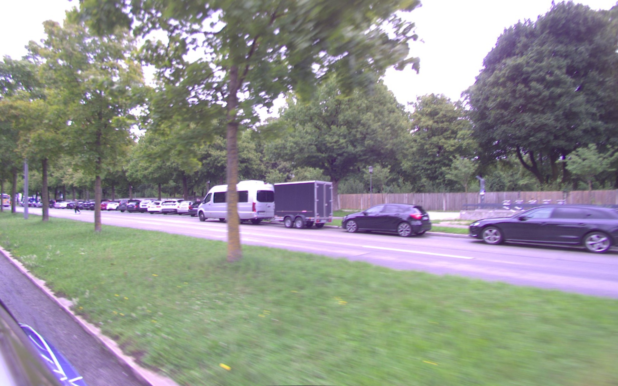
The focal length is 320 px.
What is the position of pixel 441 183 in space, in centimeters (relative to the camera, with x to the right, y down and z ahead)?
(1478, -85, 3460)

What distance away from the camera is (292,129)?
23.4ft

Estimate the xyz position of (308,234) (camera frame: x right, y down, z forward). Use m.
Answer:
(0.19, 1.94, 14.97)

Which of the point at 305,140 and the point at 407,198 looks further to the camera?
the point at 407,198

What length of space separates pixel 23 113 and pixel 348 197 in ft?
104

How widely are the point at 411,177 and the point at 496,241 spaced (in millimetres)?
29430

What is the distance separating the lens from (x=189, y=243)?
9.78 meters

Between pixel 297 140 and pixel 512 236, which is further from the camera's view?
pixel 297 140

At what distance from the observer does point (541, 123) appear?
26462 mm

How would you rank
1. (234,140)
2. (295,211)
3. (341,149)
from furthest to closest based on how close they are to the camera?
1. (341,149)
2. (295,211)
3. (234,140)

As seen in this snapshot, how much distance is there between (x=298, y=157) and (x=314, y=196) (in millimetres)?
5739

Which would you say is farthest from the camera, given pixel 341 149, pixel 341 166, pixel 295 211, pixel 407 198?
pixel 407 198

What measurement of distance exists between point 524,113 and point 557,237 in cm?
2265

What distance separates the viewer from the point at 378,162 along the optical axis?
2663 cm

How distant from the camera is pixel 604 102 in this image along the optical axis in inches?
1045

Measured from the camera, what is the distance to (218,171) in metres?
34.9

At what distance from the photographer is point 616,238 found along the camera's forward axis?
30.8 feet

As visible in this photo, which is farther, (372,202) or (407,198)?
(372,202)

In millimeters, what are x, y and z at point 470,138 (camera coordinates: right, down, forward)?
(17337, -5437, 33561)

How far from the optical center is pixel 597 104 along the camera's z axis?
1046 inches

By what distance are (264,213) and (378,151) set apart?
9.41 metres

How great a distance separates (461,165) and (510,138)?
5780mm

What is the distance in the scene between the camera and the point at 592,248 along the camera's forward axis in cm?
960
